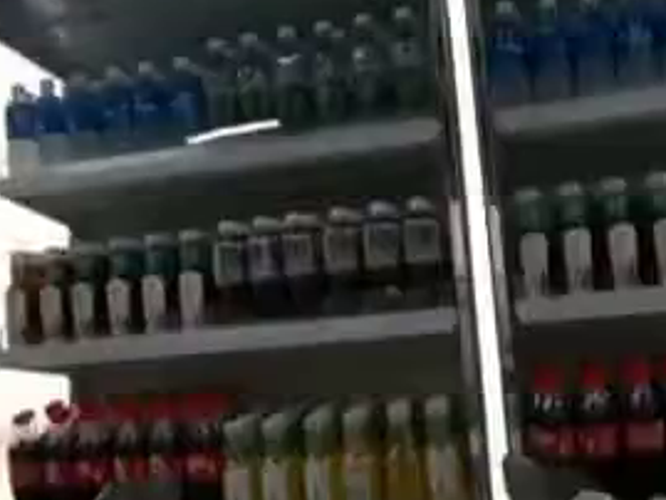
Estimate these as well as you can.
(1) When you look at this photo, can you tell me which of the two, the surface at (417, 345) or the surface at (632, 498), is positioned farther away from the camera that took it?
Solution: Looks like the surface at (417, 345).
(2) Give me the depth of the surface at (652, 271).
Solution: Maybe 4.6 ft.
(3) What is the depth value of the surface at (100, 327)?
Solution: Around 5.1 ft.
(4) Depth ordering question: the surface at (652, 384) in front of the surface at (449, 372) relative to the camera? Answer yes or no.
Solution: Yes.
